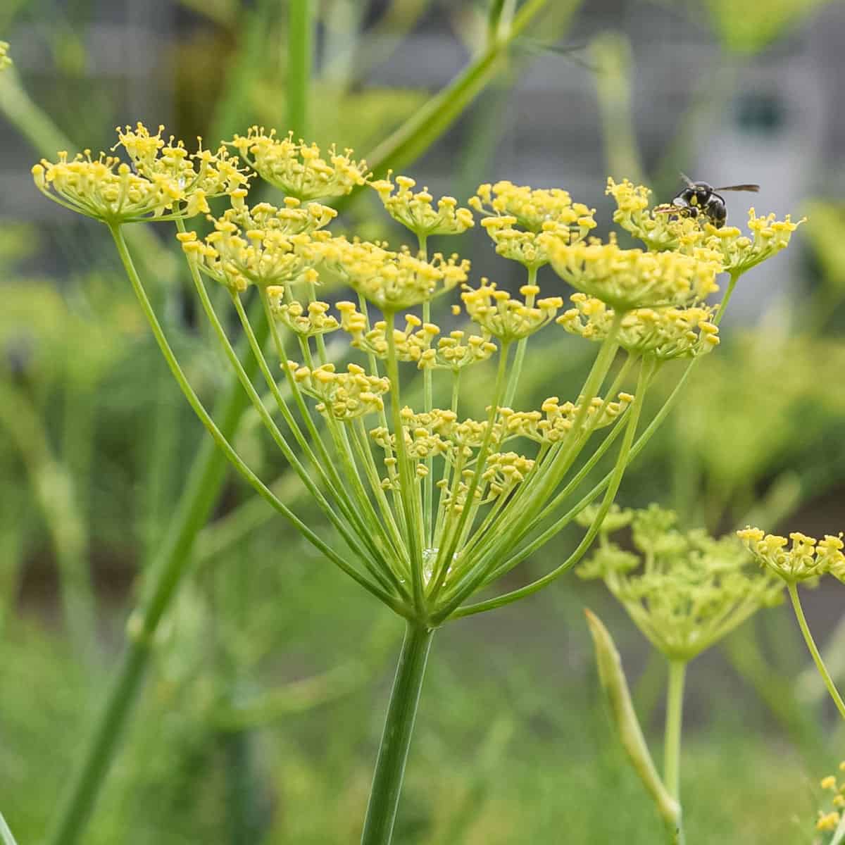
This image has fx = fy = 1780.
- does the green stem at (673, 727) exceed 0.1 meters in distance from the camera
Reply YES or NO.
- YES.
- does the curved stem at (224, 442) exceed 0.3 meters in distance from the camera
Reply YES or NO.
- NO.
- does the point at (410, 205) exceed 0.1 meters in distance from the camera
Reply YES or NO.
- YES.
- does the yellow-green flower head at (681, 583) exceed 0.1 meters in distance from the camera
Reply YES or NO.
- YES.
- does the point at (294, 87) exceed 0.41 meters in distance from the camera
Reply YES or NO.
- NO.
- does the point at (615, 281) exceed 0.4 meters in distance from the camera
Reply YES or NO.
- NO.
